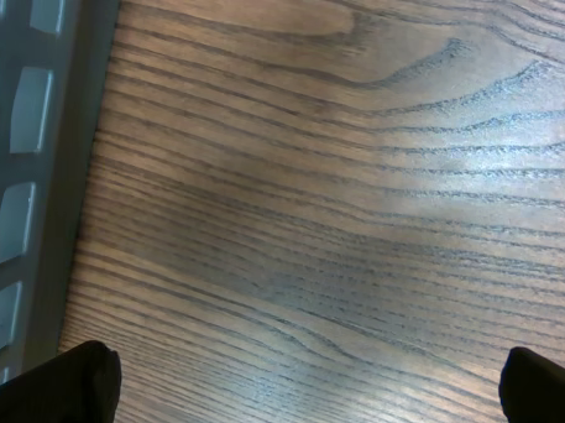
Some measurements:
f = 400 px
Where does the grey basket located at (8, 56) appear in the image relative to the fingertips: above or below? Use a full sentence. In the image, the grey basket located at (8, 56) is above the fingertips.
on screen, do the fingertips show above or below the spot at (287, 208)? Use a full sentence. The fingertips appear below the spot at (287, 208) in the frame.
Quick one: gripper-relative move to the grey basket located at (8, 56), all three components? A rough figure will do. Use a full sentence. Expressed in the hand's own frame, the displacement to the grey basket located at (8, 56) is 77 millimeters left, 66 millimeters up and 42 millimeters forward.
